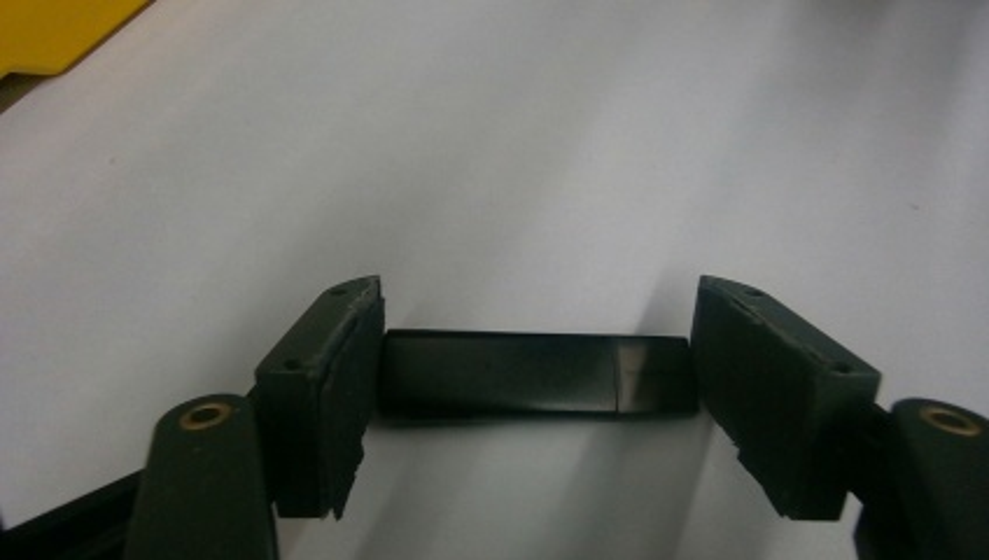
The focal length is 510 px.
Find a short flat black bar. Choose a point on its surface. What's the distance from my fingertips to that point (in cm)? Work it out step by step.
Where the fingertips would meet: pixel (540, 309), depth ≈ 11.2 cm
Short flat black bar: pixel (525, 374), depth ≈ 9.6 cm
Forward = object depth − fingertip depth = 9.6 − 11.2 = -1.6 cm
Right of the fingertips ≈ -0.4 cm
Down from the fingertips ≈ 1.1 cm
Straight-line distance = √(forward² + right² + down²) = √((-1.6)² + (-0.4)² + 1.1²) = 2.0 cm
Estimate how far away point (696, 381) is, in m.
0.092
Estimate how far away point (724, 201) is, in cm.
12.3
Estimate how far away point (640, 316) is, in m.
0.111
